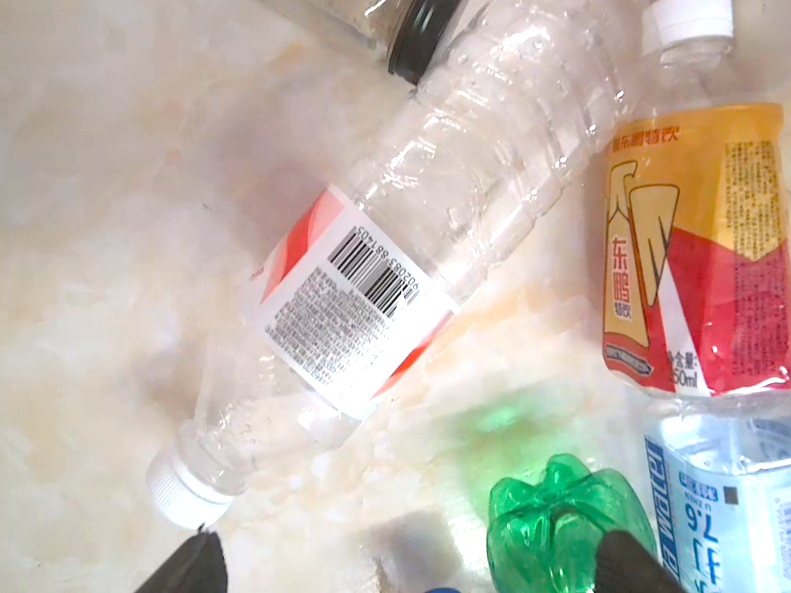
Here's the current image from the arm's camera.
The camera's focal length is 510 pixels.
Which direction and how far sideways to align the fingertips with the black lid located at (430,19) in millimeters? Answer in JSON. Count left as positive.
{"left_mm": -10}
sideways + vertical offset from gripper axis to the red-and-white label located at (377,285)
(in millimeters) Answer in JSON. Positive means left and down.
{"left_mm": 8, "down_mm": -18}
